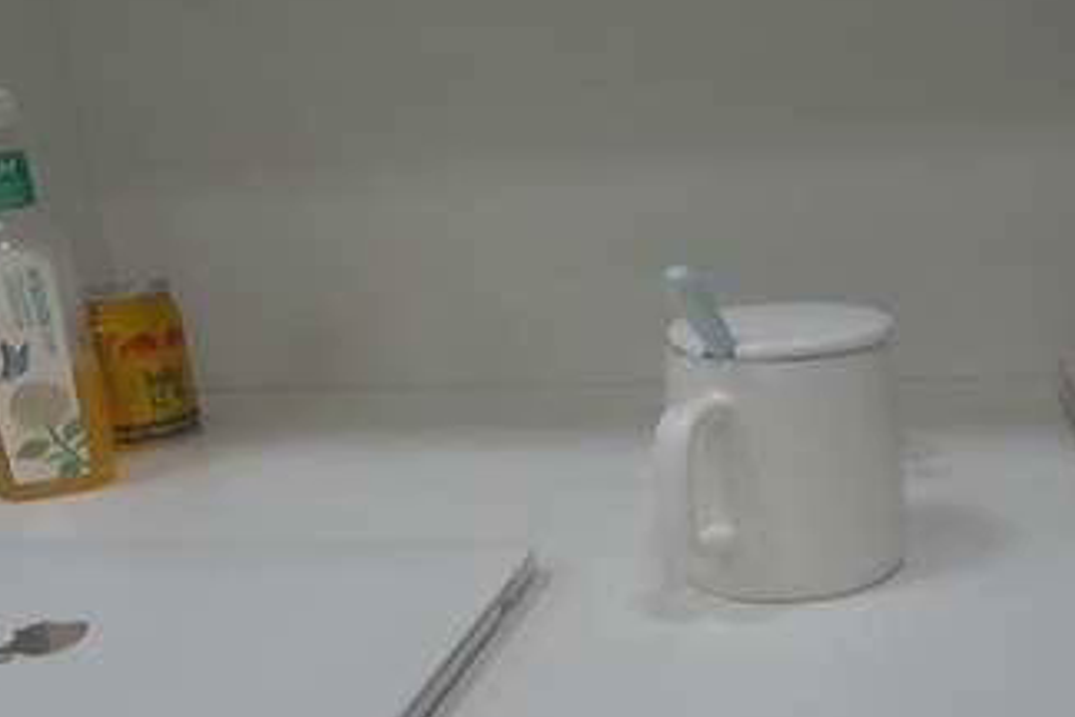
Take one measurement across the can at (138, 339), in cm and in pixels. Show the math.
True size ≈ 8.6 cm
Edges: (128, 286), (158, 436)
Apparent size = sqrt((158 - 128)^2 + (436 - 286)^2) = 153 px
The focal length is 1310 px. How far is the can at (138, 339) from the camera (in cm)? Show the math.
Distance = focal length * true size / apparent size = 1310 * 8.6 / 153 = 73.6 cm
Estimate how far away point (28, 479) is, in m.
0.671
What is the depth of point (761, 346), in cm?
45.3
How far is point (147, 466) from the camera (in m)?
0.726
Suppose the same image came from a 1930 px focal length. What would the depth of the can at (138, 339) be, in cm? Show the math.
Distance = focal length * true size / apparent size = 1930 * 8.6 / 153 = 108.5 cm
